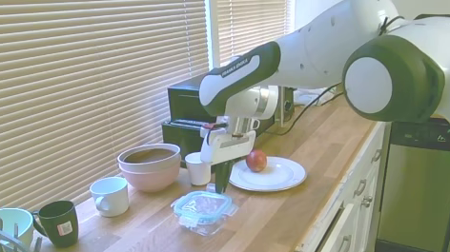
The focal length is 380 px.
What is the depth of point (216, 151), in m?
0.895
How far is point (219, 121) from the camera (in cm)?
91.5
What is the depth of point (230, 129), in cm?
90.6
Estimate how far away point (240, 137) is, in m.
0.935
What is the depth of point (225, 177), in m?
0.985
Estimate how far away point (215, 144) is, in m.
0.879
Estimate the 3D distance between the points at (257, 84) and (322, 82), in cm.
11.5
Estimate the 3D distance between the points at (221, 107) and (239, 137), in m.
0.176
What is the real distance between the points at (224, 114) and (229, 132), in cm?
12.5
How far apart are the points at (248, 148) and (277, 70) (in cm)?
40.0
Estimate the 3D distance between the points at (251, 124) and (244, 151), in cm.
9.5
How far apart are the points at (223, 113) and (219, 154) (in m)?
0.144
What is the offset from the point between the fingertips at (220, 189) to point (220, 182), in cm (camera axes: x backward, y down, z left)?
2.1, -2.0, 0.0
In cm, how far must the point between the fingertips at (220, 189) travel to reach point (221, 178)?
4.2
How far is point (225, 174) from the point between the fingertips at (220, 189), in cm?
5.2
